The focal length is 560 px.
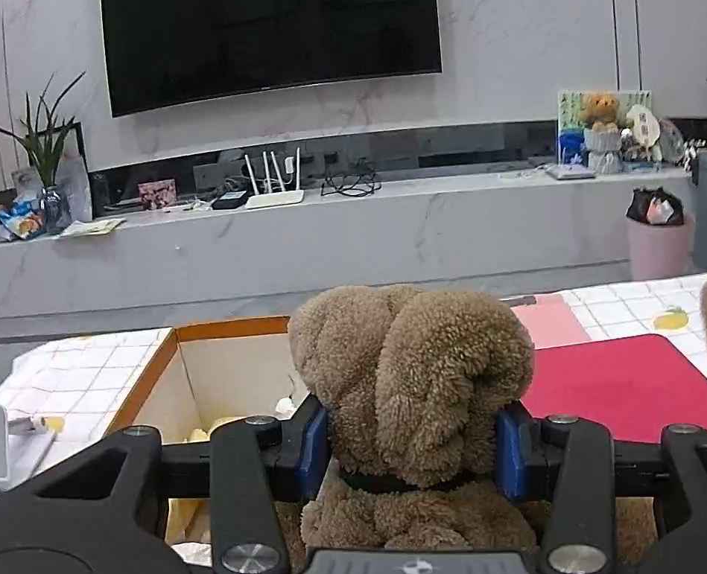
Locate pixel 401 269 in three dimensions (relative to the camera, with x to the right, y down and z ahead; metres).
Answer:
(0.158, -0.060, 1.853)

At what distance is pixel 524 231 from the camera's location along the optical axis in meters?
1.791

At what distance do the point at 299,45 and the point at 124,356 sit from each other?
1.446m

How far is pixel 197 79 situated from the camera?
181.9cm

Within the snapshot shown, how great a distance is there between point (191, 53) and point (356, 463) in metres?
1.954

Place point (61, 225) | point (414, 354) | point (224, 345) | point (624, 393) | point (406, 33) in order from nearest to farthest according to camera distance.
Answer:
point (414, 354) → point (624, 393) → point (224, 345) → point (406, 33) → point (61, 225)

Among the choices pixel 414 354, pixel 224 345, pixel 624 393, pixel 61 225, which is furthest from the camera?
pixel 61 225

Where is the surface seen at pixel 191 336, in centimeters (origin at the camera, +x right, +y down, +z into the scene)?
(-12.9, 3.9, 43.0)

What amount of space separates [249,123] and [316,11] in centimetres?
47.8

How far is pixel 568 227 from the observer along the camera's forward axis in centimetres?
177.4

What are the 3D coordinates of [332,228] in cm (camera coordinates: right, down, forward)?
(-6.9, -19.1, 181.7)

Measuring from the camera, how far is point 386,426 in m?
0.114

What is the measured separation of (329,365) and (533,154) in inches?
79.95

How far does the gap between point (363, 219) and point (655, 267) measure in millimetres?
930

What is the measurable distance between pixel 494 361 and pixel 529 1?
203.1 centimetres

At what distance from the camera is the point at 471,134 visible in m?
1.949

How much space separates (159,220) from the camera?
187.9 cm

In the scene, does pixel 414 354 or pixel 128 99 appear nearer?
pixel 414 354

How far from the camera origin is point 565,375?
28.9cm

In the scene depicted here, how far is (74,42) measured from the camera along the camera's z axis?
185.0cm

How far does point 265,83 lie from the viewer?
1.820 metres

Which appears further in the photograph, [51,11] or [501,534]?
[51,11]

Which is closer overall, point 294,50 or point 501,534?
point 501,534
